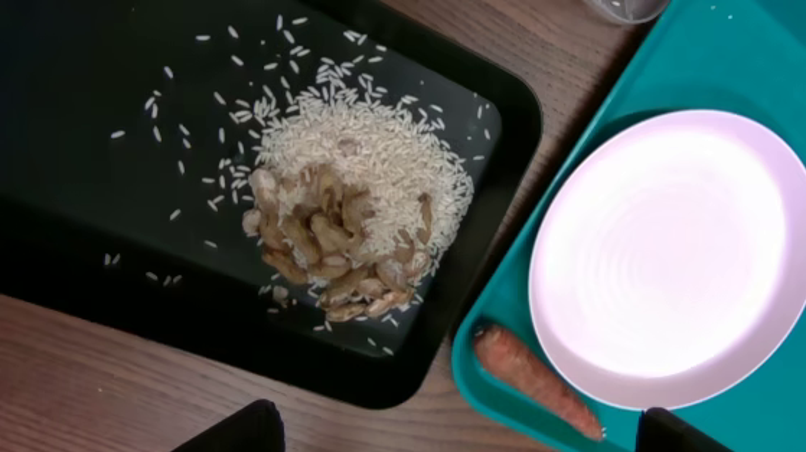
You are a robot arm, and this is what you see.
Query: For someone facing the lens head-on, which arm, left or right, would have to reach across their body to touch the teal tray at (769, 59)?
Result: right
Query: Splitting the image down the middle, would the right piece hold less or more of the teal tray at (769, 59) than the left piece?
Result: more
